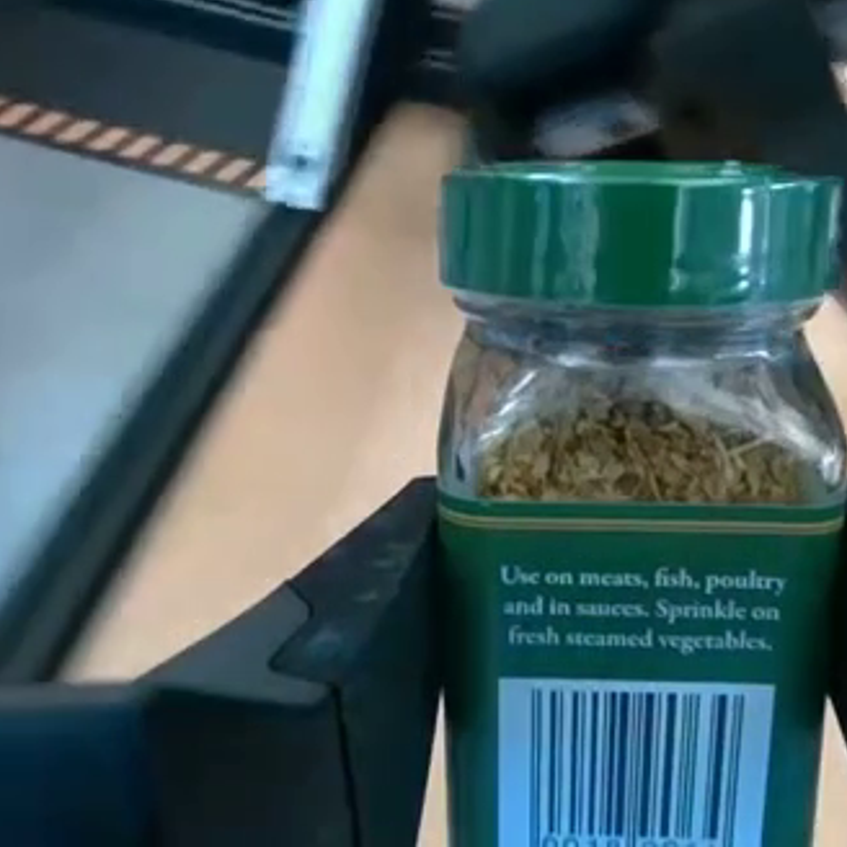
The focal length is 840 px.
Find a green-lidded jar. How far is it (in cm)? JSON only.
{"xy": [641, 442], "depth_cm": 7.8}
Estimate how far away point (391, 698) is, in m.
0.074
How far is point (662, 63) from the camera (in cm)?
13.5
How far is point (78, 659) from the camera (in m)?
0.217
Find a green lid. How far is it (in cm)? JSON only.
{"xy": [623, 236], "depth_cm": 7.3}
